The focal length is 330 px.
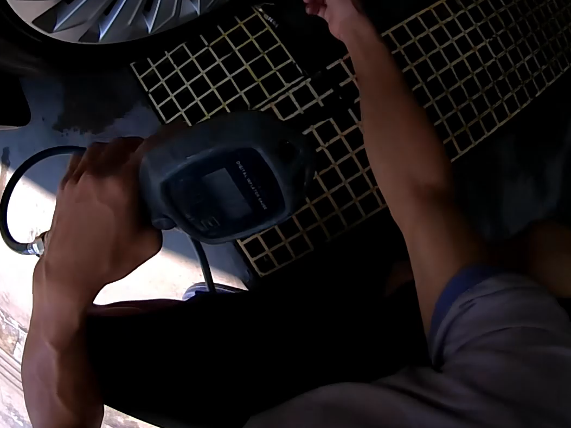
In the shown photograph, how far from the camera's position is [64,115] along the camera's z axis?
594 mm

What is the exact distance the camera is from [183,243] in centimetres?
65.7

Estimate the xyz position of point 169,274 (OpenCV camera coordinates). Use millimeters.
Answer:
(-246, 133, 679)

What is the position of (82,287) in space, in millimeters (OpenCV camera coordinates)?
(-146, 58, 208)

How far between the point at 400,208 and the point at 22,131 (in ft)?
2.762

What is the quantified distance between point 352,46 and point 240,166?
0.935 feet

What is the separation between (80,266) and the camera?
0.204 meters

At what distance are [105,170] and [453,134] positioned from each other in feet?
1.920

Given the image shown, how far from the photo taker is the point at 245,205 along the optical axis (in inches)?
9.41

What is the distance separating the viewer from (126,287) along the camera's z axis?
2.223 feet

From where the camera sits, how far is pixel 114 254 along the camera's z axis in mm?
221

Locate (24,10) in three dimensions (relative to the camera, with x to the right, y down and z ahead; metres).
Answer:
(-0.248, -0.199, 0.202)

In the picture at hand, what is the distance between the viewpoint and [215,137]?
0.195 metres

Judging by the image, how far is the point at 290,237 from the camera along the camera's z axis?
0.628 meters

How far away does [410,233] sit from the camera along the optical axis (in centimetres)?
31.4

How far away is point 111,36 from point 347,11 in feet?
1.057

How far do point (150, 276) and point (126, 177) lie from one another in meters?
0.515
